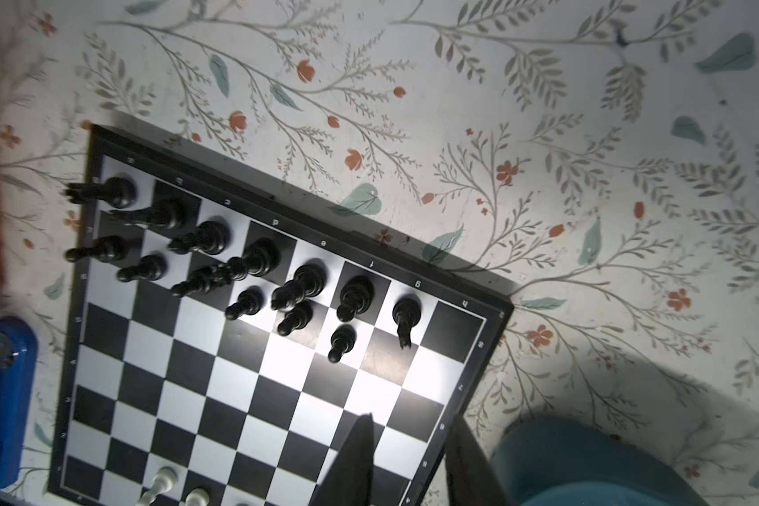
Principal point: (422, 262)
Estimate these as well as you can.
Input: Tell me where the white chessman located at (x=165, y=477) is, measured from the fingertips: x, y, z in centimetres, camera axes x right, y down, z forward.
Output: -18.4, 10.2, 13.2
